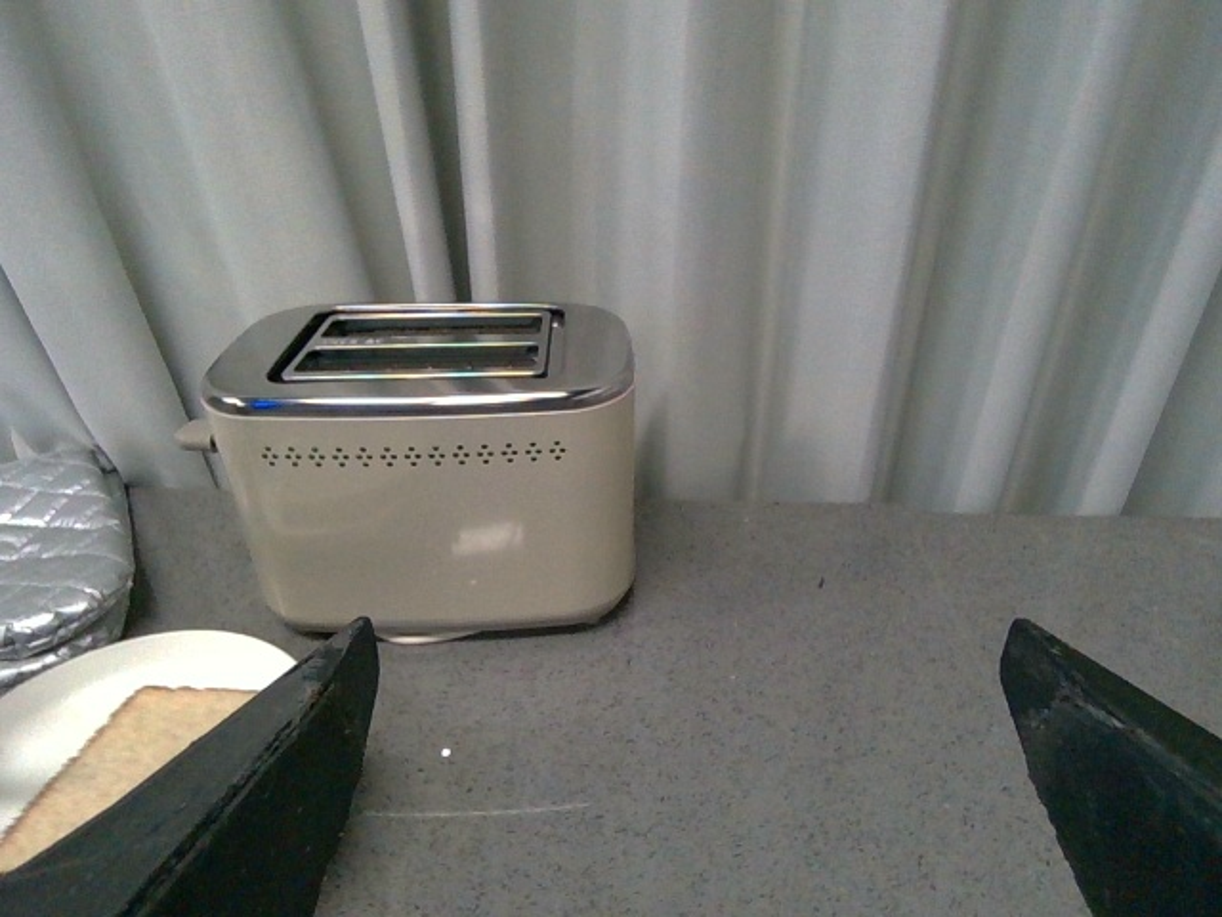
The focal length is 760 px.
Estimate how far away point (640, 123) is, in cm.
53.2
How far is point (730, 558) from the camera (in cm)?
57.5
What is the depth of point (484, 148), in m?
0.532
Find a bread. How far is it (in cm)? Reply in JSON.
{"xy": [125, 755], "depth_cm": 32.8}
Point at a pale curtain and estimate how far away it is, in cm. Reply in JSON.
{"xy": [802, 251], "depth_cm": 58.4}
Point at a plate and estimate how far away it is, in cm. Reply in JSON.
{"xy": [96, 677], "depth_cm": 44.0}
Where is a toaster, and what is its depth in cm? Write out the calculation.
Pixel: (430, 480)
Endpoints: (228, 471), (632, 471)
Apparent span = 632 − 228 = 404 px
Physical span ≈ 23.3 cm
Distance = focal length × physical span / apparent span = 760 × 23.3 / 404 = 43.8 cm
